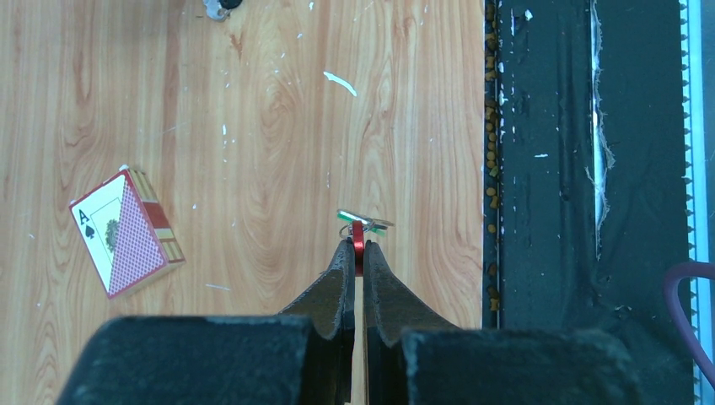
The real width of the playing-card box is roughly 7 centimetres.
